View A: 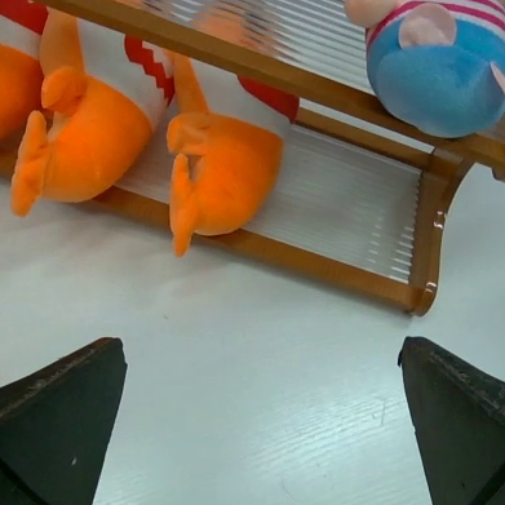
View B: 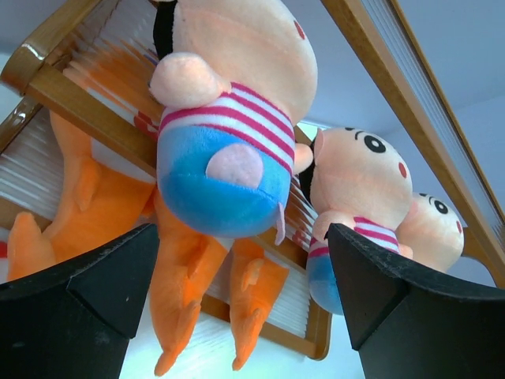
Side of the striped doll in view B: right.
